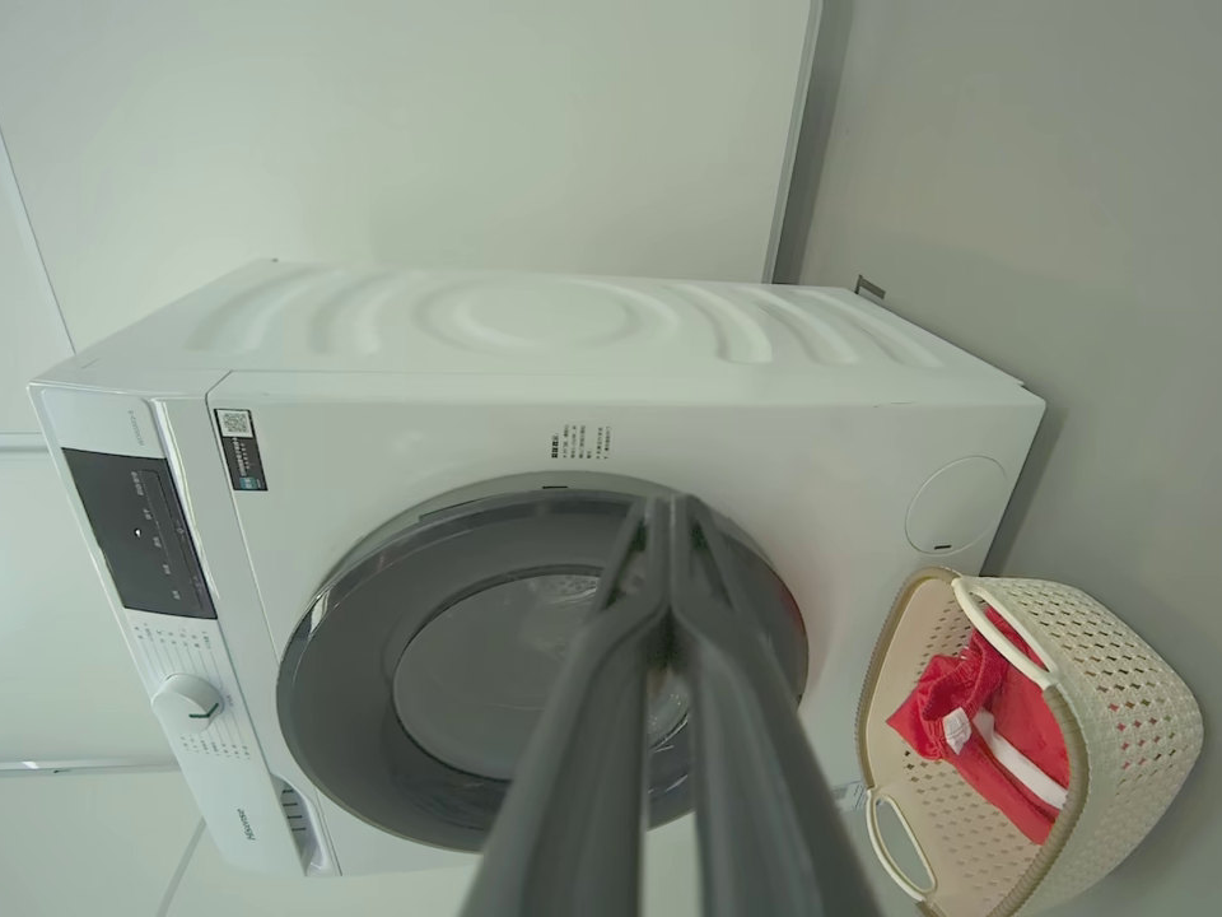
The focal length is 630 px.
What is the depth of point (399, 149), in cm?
88.1
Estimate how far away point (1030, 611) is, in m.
0.469
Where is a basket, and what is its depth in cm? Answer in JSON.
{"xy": [1119, 698], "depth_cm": 40.8}
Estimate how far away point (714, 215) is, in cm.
97.2
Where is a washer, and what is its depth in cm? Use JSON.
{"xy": [367, 447], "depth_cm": 45.6}
